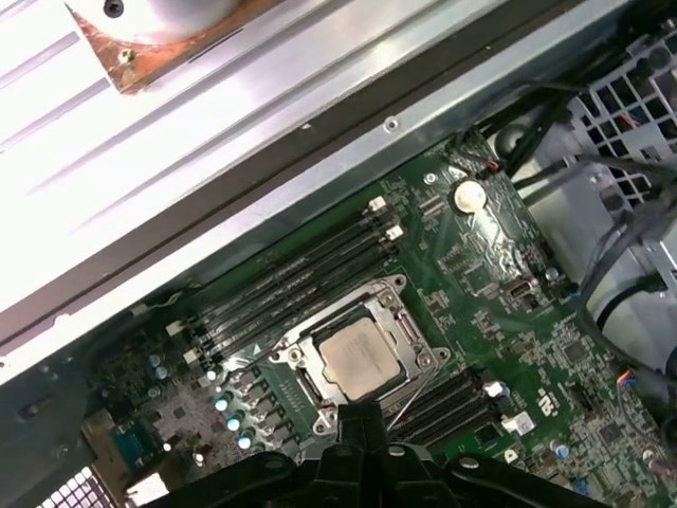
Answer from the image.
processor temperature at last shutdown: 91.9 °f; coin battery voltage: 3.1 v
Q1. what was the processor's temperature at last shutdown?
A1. 91.9 °f

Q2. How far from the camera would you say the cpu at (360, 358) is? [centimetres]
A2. 26.5 cm

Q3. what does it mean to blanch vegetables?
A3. boil briefly, then cool in ice water

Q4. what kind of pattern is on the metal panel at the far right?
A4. it has a grid of square-ish holes cut into it.

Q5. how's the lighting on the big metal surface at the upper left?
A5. very bright, washed out

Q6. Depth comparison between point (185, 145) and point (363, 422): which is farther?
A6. point (185, 145)

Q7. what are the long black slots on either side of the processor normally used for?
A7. holding memory modules

